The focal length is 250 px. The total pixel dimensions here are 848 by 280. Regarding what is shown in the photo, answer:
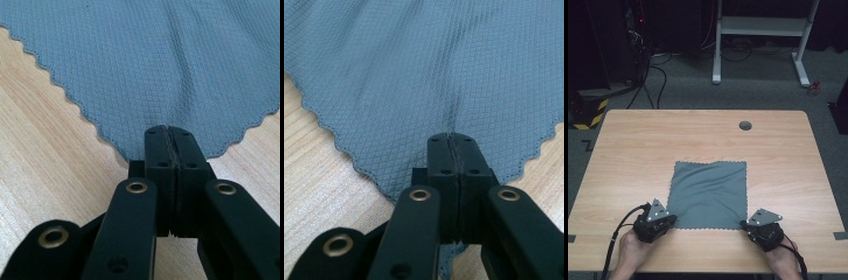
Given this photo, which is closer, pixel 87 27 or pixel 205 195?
pixel 205 195

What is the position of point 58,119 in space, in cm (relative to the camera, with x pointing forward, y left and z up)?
(12.1, 3.8, 1.0)

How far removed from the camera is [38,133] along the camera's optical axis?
11.7 centimetres

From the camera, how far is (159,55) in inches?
5.62

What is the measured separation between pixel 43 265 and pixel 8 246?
0.182 feet

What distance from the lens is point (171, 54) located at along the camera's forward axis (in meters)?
0.14

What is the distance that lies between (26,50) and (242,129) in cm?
12.1

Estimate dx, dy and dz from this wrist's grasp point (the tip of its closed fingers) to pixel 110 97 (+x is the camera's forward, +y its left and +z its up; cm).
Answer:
(1.6, 2.6, 2.8)

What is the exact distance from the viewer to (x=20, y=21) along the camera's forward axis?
148 millimetres

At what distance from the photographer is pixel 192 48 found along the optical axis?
0.481 ft

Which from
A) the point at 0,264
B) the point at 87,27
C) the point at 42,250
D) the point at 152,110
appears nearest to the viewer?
the point at 42,250

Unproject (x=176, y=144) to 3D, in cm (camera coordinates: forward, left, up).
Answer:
(8.9, -1.3, -0.1)

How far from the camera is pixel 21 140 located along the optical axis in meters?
0.12

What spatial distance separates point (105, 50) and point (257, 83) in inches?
3.38

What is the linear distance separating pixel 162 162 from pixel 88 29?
10.6 centimetres

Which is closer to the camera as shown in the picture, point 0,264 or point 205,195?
point 205,195

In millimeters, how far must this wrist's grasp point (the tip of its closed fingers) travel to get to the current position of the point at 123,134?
22

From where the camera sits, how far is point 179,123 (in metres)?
0.12

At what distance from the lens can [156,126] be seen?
0.351 ft

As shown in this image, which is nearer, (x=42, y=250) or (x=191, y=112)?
(x=42, y=250)

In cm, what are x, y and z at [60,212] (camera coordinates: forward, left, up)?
(10.2, 3.2, -2.9)

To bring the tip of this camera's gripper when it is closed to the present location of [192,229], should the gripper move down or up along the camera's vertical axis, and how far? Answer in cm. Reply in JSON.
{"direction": "down", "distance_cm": 2.1}

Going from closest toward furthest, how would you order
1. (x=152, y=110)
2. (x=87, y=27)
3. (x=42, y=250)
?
(x=42, y=250)
(x=152, y=110)
(x=87, y=27)

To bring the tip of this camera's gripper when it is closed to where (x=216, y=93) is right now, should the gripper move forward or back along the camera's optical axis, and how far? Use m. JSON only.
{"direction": "forward", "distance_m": 0.021}

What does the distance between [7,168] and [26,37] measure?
7.7 centimetres

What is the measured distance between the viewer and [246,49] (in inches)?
5.87

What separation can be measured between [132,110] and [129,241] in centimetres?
8.1
